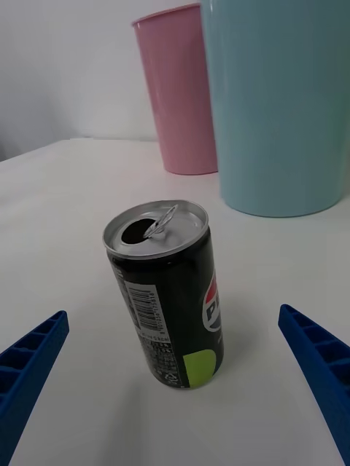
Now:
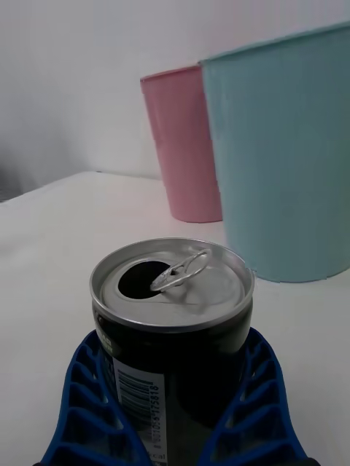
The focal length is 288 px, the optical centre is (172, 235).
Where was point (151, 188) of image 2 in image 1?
[143, 149]
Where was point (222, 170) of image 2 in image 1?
[221, 106]
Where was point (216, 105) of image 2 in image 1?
[216, 34]
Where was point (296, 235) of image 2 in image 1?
[292, 168]
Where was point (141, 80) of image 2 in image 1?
[134, 23]
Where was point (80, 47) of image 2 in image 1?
out of view
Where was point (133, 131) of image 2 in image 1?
[124, 91]
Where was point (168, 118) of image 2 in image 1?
[163, 64]
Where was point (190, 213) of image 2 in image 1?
[185, 166]
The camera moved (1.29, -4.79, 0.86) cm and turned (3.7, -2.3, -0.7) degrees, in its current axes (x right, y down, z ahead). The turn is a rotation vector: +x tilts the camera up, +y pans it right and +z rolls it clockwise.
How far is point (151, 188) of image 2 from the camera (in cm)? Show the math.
In image 1: (143, 149)
Lens distortion: small
Without the rotation = (143, 149) rotated by (-3.7, 2.3, 0.7) degrees = (156, 169)
Parallax in y = 169 - 188 = -19 px
Pixels from centre = 169 - 235 = -66 px
Depth = (focal length * move down - pixels from centre * move ahead) / parallax = (288 * (-4.79) - (-66) * 0.86) / (-19) = (-1379.52 - (-56.76)) / (-19) = -1322.76 / (-19) = 69.6 cm
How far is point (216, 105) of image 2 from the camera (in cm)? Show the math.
In image 1: (216, 34)
Lens distortion: too large to triangulate
Estimated depth ~ 25.8 cm
